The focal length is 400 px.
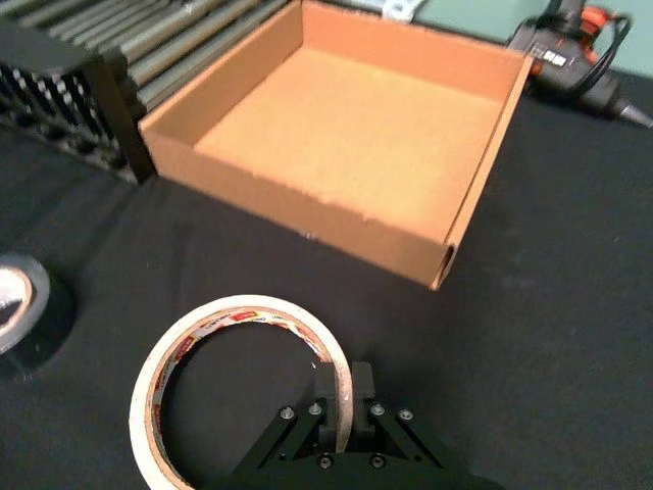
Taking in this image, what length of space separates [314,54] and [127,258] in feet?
0.812

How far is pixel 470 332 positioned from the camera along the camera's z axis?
204 millimetres

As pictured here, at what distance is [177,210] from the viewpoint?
25.2 centimetres

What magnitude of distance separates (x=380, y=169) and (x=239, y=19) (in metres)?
0.158

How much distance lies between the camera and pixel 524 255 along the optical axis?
0.232m

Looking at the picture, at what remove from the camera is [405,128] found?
29.9cm

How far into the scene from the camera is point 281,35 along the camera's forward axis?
0.334 metres

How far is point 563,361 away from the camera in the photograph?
194 mm

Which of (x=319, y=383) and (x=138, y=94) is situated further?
(x=138, y=94)

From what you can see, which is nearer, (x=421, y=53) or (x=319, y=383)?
(x=319, y=383)

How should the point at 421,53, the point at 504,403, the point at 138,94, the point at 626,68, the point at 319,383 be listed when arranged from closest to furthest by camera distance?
the point at 319,383, the point at 504,403, the point at 138,94, the point at 421,53, the point at 626,68

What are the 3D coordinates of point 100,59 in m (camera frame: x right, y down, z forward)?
(-0.117, -0.098, 0.204)

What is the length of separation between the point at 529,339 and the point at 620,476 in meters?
0.064

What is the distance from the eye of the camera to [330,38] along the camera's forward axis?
13.91 inches

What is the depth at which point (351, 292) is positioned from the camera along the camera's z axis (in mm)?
218

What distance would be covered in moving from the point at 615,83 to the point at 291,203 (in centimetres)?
26.0

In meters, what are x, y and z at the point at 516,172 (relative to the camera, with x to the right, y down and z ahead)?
(0.128, -0.054, 0.273)

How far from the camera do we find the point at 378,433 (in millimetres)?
148

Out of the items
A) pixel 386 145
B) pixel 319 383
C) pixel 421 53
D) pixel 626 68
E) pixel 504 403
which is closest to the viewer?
pixel 319 383

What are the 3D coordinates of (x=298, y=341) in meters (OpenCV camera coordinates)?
(-0.015, 0.045, 0.201)

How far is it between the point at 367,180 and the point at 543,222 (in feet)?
0.369

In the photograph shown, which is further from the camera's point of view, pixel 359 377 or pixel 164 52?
pixel 164 52

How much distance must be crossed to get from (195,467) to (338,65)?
31.9 centimetres
